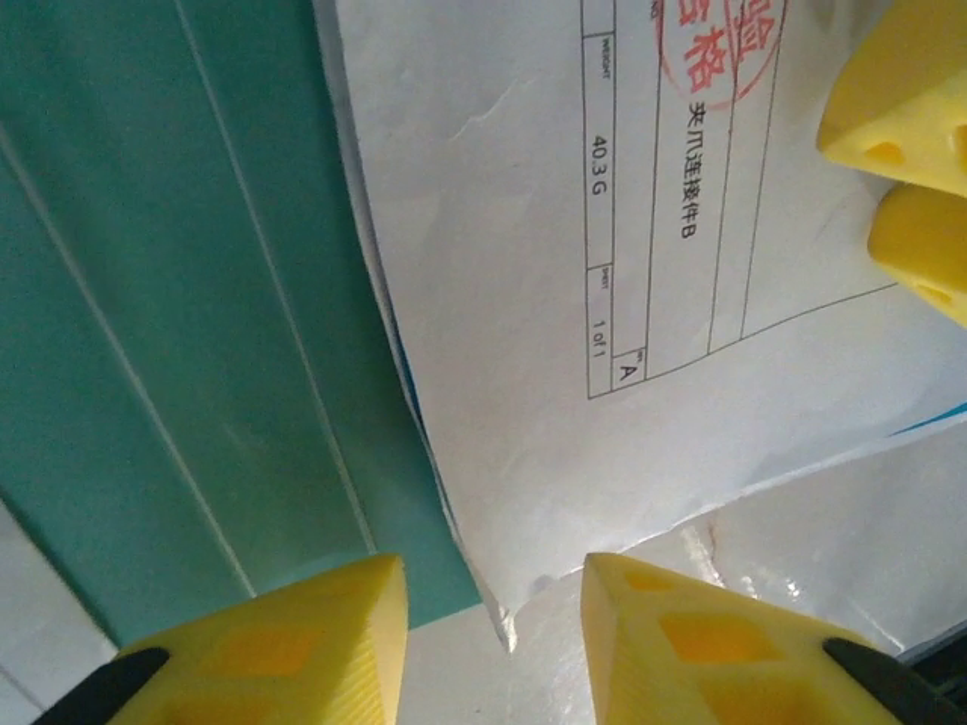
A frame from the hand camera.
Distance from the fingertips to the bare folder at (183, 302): 2.4in.
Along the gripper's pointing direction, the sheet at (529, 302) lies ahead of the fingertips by 0.7in.
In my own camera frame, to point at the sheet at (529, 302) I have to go up.
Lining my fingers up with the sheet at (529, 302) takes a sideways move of 0.2in to the right.
